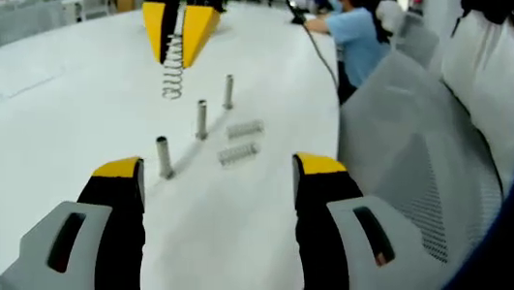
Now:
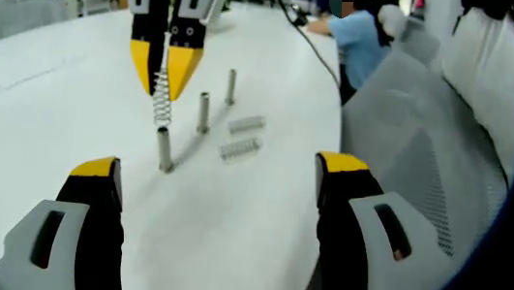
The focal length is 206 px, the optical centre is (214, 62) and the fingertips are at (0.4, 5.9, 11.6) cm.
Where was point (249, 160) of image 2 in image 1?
[247, 165]
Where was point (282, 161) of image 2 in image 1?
[279, 165]
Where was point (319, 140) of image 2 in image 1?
[316, 143]
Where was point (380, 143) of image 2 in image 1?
[379, 143]
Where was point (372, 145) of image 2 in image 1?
[370, 146]
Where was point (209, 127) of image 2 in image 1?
[208, 133]
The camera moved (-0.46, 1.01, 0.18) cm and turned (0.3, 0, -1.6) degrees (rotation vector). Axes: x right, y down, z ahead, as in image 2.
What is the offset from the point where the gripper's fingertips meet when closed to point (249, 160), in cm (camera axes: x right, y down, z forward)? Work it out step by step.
Same point in image 1: (247, 165)
Lens distortion: too large to triangulate
Depth by eye ≈ 22.4 cm
Right of the camera ≈ 4.2 cm
Down from the camera ≈ 11.7 cm
Offset = (right, down, depth) - fingertips = (4.2, 11.7, 22.4) - (0.4, 5.9, 11.6) = (3.8, 5.8, 10.8) cm
Is that point where the fingertips would close? no
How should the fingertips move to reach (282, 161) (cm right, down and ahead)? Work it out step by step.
Same point in image 1: (279, 165)
Lens distortion: too large to triangulate
Depth by eye ≈ 22.2 cm
Right of the camera ≈ 8.3 cm
Down from the camera ≈ 12.1 cm
Offset = (right, down, depth) - fingertips = (8.3, 12.1, 22.2) - (0.4, 5.9, 11.6) = (7.9, 6.2, 10.6) cm
Is that point where the fingertips would close? no
